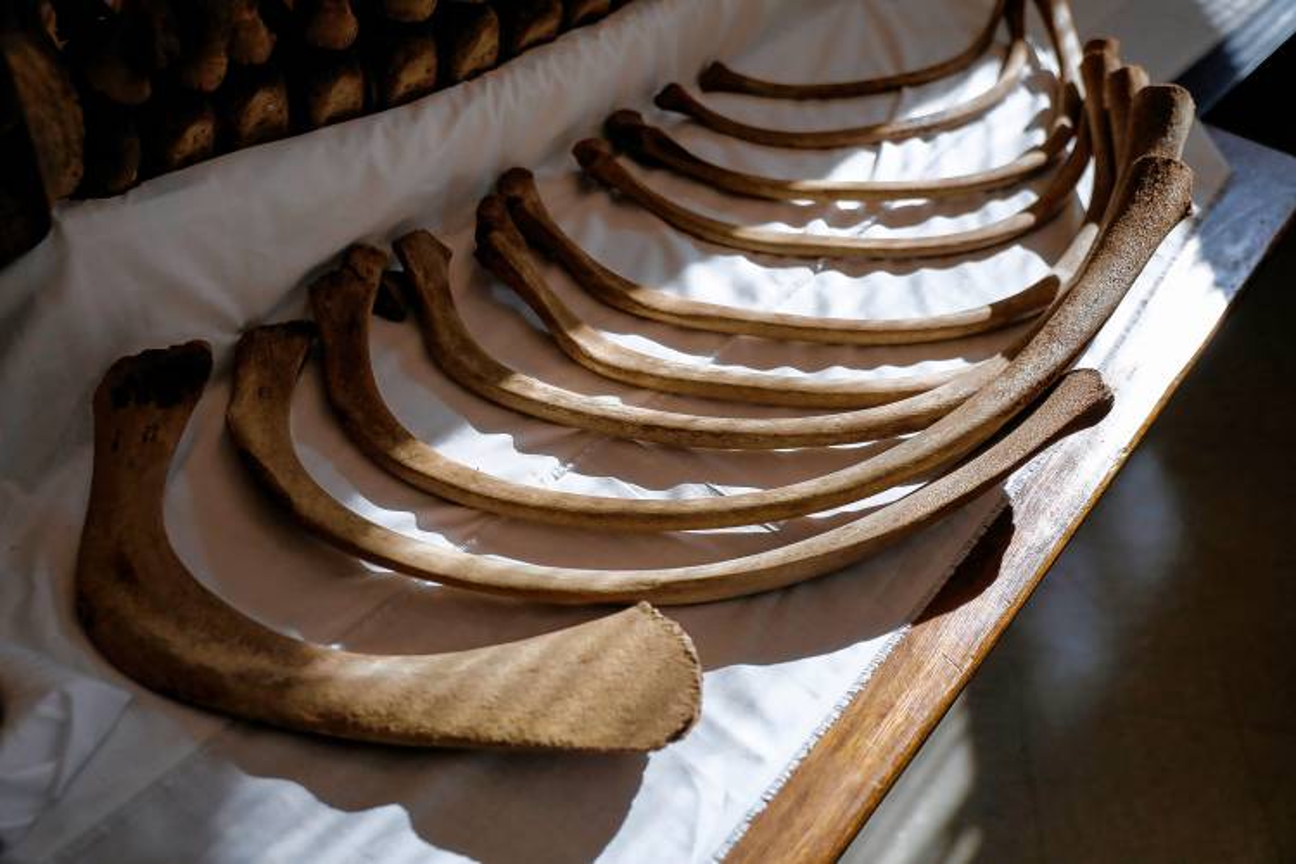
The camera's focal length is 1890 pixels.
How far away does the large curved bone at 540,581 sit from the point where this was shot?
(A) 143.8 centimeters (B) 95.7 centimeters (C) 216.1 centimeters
A
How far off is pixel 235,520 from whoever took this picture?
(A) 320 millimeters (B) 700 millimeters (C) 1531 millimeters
C
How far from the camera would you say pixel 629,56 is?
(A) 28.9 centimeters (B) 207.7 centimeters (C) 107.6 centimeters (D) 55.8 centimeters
B
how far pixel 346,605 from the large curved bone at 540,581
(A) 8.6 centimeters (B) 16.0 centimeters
B
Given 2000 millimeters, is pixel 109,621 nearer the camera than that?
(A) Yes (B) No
A
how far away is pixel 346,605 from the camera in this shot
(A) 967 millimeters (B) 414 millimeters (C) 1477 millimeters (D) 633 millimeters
C
